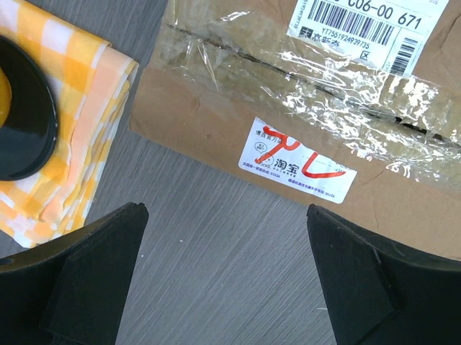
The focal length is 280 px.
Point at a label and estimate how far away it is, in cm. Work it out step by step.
Position in the image: (274, 156)
Endpoints: (246, 142), (347, 192)
Size in pixels = √((347 − 246)² + (192 − 142)²) = 113 px
Real size ≈ 7.5 cm
Distance = focal length × real size ÷ size in pixels = 280 × 7.5 ÷ 113 = 18.6 cm
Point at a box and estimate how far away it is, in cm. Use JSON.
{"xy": [220, 72], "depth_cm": 17.7}
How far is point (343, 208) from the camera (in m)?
0.19
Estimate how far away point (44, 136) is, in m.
0.28
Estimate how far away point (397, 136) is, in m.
0.17
